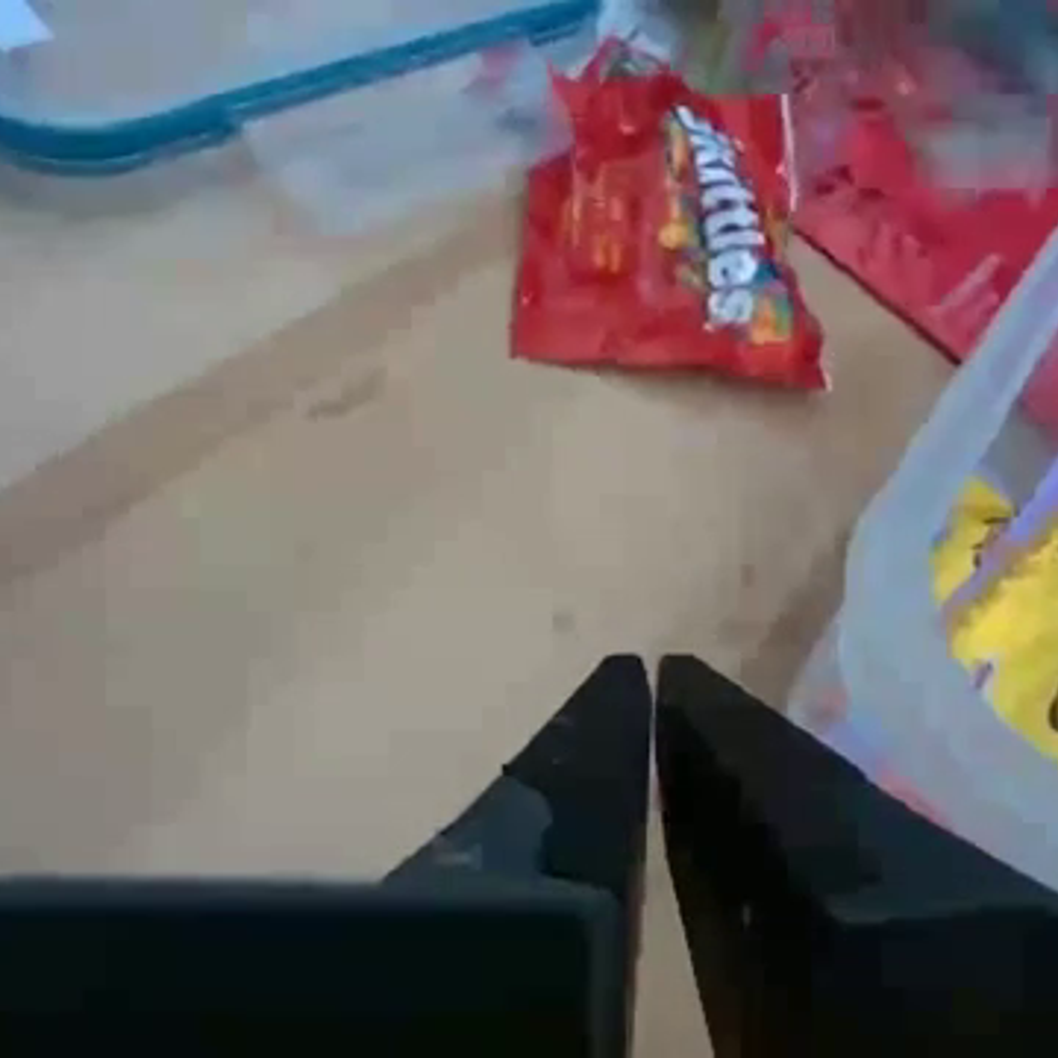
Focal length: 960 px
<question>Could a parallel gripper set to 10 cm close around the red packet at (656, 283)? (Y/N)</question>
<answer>Y</answer>
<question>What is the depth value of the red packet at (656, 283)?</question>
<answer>21.5 cm</answer>
